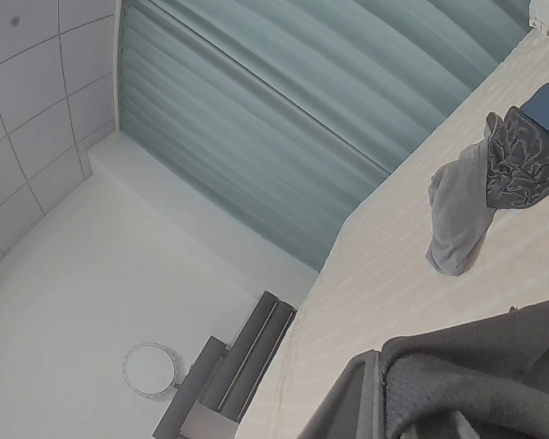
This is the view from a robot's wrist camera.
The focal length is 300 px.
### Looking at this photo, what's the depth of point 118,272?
3.03 m.

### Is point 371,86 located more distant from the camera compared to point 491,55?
Yes.

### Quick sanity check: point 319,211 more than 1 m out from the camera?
Yes.

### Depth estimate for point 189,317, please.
3.02 m.

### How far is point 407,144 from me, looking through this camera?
1.61 m.

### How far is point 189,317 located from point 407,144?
2.59 m.

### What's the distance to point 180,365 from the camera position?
2.78 m.

